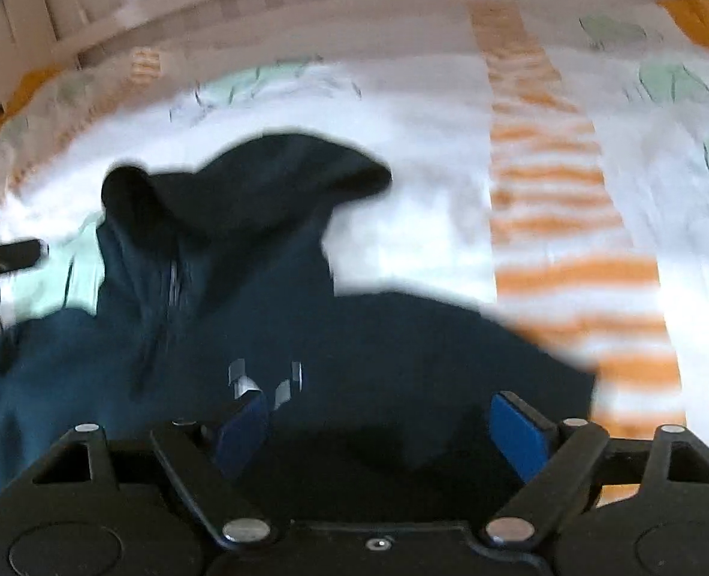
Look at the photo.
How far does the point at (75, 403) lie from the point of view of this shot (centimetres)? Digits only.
24.3

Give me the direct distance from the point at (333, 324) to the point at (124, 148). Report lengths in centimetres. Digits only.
54.3

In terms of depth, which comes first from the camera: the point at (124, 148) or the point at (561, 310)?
point at (561, 310)

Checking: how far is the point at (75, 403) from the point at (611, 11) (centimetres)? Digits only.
103.4

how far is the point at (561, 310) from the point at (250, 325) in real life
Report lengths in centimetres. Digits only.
18.0

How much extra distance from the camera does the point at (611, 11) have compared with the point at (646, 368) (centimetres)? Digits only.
47.7

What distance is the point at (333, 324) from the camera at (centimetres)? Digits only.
24.7

